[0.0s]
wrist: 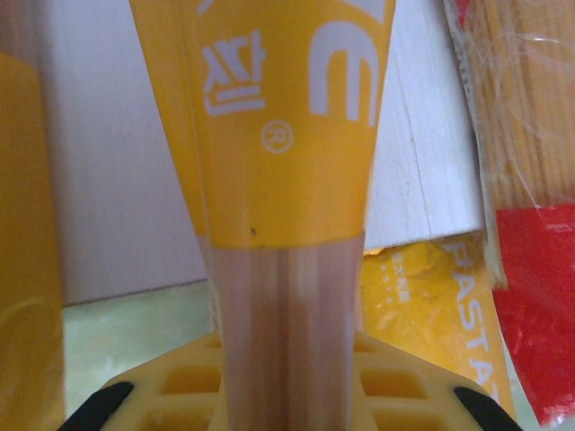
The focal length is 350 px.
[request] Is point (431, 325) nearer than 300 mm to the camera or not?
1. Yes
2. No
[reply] 1. Yes
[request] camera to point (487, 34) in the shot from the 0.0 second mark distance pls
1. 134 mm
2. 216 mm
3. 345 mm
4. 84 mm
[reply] 1. 134 mm
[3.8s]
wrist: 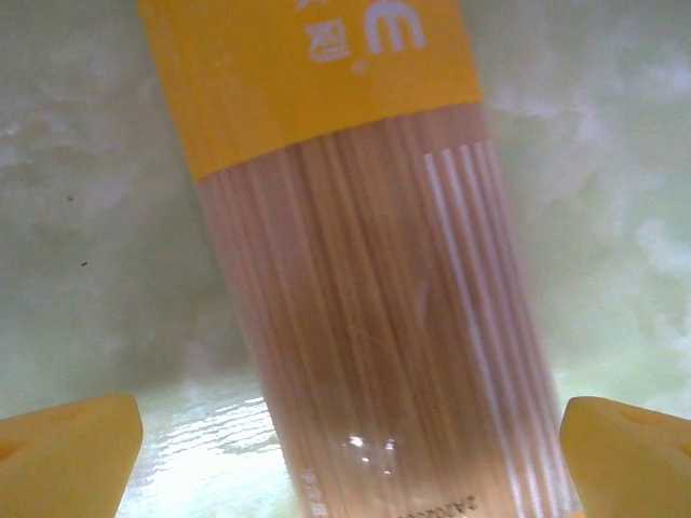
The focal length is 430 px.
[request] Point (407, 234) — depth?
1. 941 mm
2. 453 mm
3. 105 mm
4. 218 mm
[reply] 3. 105 mm
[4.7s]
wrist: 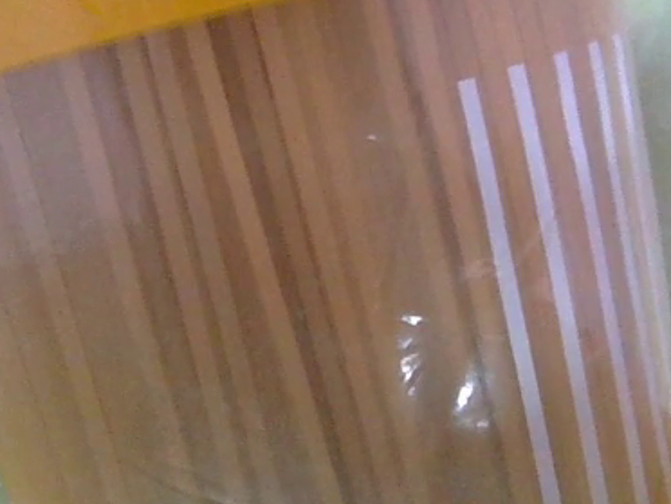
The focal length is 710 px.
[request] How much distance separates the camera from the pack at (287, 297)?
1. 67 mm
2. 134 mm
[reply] 1. 67 mm
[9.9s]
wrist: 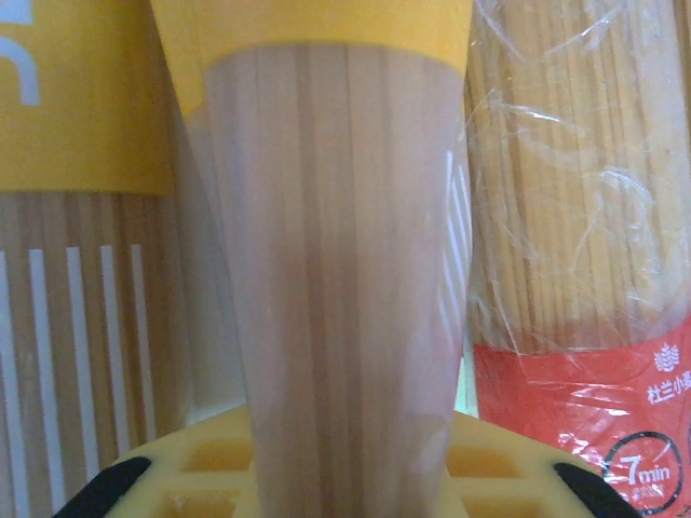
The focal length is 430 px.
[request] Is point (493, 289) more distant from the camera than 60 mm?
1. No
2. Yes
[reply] 2. Yes
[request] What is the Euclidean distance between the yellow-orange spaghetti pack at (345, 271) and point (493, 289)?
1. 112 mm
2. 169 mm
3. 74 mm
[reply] 3. 74 mm
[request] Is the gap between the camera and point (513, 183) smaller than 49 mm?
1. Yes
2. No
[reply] 2. No
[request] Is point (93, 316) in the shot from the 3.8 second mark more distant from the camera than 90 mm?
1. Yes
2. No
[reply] 1. Yes
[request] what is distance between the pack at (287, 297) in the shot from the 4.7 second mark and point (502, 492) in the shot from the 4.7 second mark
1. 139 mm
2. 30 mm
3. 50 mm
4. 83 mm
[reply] 2. 30 mm
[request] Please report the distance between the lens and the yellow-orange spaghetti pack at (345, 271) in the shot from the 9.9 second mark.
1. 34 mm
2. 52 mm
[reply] 2. 52 mm
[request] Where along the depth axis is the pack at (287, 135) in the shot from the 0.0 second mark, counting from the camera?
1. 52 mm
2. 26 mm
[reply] 1. 52 mm
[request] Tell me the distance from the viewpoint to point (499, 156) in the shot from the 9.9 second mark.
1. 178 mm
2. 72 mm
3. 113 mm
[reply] 3. 113 mm
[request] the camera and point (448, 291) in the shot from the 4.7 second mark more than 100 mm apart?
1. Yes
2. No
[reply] 2. No
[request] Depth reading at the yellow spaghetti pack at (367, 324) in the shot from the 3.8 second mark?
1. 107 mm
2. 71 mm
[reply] 1. 107 mm
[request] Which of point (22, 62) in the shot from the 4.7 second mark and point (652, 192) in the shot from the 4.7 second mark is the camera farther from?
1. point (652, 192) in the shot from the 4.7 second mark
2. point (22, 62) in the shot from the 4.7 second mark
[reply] 1. point (652, 192) in the shot from the 4.7 second mark
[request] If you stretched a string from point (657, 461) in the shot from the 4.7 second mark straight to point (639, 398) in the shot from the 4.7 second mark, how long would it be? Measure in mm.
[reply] 9 mm
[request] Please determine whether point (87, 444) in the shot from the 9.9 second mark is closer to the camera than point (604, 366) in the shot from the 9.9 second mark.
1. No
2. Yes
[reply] 2. Yes
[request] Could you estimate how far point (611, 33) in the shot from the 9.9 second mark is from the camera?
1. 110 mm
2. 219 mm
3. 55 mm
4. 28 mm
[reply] 1. 110 mm
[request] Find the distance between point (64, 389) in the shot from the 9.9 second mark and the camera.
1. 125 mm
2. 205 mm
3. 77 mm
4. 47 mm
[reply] 3. 77 mm
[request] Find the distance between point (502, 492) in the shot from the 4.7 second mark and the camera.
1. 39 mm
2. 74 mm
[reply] 2. 74 mm
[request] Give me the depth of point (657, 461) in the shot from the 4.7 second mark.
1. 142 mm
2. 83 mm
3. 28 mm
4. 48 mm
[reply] 2. 83 mm
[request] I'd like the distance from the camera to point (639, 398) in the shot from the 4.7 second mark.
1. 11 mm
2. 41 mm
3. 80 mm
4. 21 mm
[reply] 3. 80 mm
